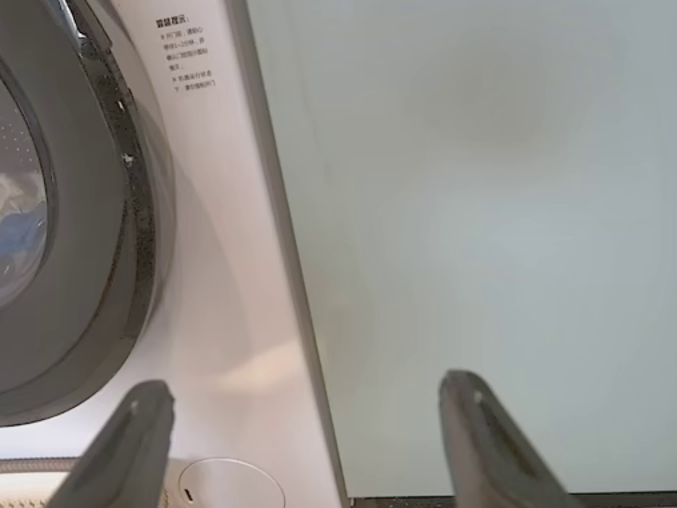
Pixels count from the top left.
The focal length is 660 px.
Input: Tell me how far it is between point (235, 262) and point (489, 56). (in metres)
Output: 0.229 metres
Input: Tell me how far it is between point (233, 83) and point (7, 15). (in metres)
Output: 0.144 metres
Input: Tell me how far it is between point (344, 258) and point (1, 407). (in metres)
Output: 0.336 metres
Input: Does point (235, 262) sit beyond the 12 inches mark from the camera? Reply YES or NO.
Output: YES
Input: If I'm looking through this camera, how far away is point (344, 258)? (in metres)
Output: 0.489 metres
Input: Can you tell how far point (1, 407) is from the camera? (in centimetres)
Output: 55.1 centimetres
